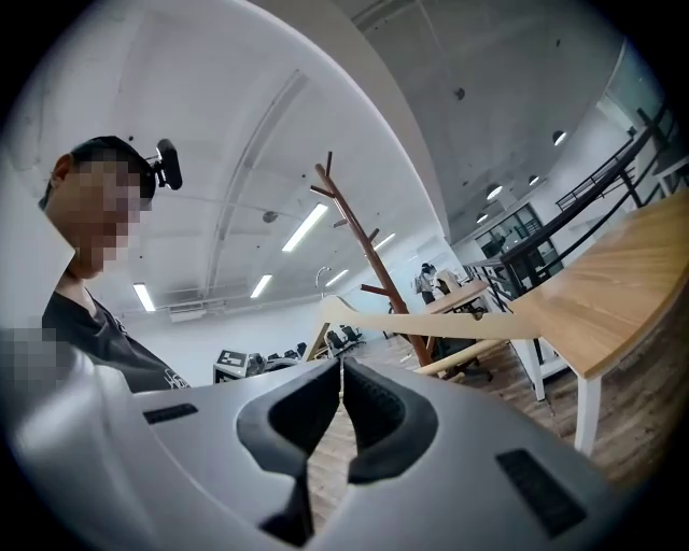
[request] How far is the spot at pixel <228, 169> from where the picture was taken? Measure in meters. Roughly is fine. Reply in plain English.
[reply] 1.6m, roughly.
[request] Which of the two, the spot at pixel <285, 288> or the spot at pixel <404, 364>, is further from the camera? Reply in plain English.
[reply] I'd go with the spot at pixel <285, 288>.
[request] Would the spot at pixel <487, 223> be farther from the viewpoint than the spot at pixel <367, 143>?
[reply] Yes.
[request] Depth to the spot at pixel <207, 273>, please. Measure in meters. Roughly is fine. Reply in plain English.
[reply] About 3.0m.
